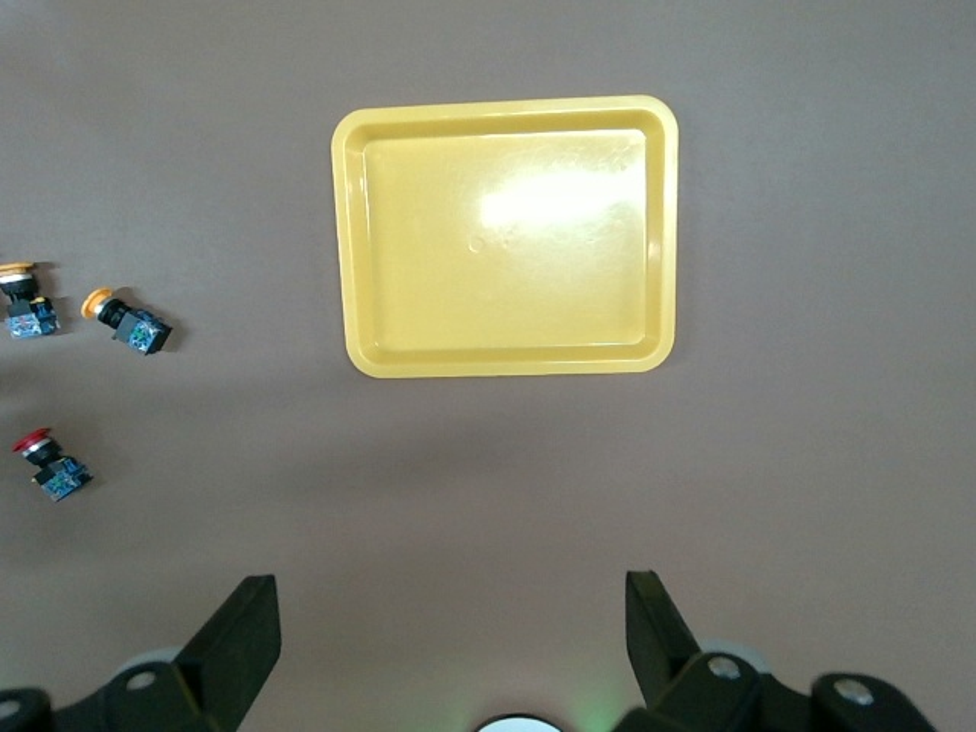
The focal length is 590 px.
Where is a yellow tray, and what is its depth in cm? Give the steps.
Pixel: (507, 227)
Edge pixels: (339, 241), (675, 232)
Size in pixels = √((675 - 339)² + (241 - 232)²) = 336 px
Real size ≈ 33.3 cm
Distance from the camera = focal length · real size / size in pixels = 590 · 33.3 / 336 = 58.5 cm
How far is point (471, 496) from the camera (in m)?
0.656
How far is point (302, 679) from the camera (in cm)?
71.1
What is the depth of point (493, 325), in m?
0.621
